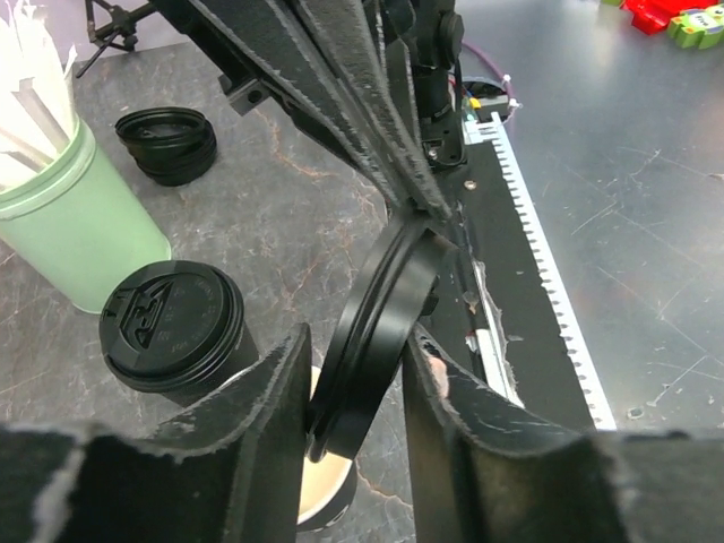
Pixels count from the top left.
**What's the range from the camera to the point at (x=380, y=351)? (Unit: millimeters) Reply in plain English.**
The estimated depth of the point at (x=380, y=351) from the camera is 124 millimeters.

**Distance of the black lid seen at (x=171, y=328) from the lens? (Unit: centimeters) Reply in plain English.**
The range from the camera to the black lid seen at (x=171, y=328) is 29.4 centimeters.

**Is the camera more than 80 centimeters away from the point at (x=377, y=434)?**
No

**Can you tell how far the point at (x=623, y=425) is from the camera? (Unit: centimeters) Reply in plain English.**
The point at (x=623, y=425) sits 33.6 centimeters from the camera.

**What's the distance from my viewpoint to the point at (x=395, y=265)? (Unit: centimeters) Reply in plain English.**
The camera sees the point at (x=395, y=265) at a depth of 13.2 centimeters.

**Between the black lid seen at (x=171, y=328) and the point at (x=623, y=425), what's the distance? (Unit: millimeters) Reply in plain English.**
Taking depth into account, the black lid seen at (x=171, y=328) and the point at (x=623, y=425) are 308 millimeters apart.

